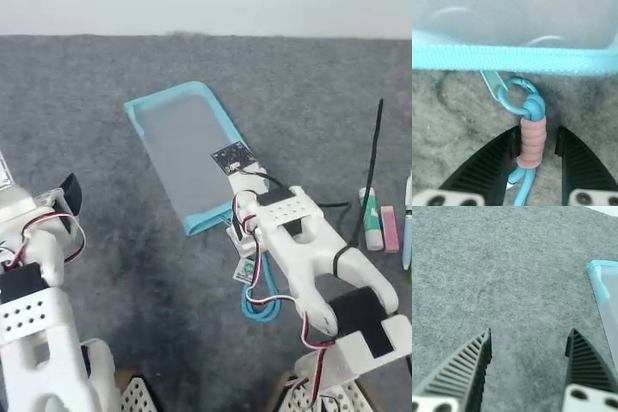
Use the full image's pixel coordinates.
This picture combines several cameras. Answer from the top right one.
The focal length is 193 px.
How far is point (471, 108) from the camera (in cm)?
11.7
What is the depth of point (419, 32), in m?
0.104
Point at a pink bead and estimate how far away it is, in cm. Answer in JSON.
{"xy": [532, 143], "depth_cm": 11.1}
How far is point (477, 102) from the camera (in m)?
0.116
